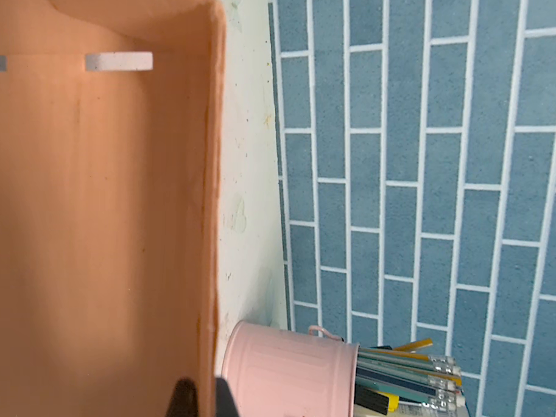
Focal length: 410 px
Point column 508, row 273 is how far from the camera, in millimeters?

571 mm from the camera.

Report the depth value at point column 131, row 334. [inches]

Estimated at 4.3 in.

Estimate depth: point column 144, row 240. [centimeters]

About 10.7 cm.

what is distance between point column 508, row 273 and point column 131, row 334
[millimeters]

My estimate is 555 mm.

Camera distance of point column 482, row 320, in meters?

Somewhere near 0.605 m.

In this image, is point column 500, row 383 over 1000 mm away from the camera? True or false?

false

